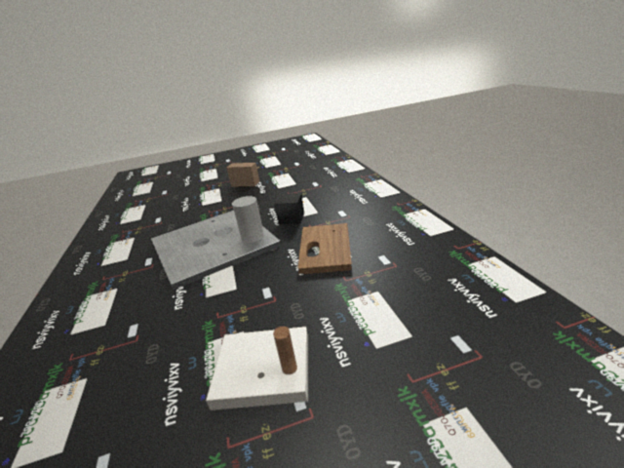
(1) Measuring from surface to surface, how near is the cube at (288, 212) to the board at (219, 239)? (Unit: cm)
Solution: 3 cm.
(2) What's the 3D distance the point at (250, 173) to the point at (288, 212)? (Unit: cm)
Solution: 23 cm.
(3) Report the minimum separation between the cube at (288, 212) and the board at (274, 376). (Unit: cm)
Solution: 27 cm.
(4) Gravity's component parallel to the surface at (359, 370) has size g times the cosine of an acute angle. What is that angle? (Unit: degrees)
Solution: 90°.
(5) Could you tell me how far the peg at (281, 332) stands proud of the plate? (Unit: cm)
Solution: 5 cm.
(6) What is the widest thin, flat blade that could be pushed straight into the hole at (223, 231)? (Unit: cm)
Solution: 3 cm.
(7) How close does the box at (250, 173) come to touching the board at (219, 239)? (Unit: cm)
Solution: 14 cm.
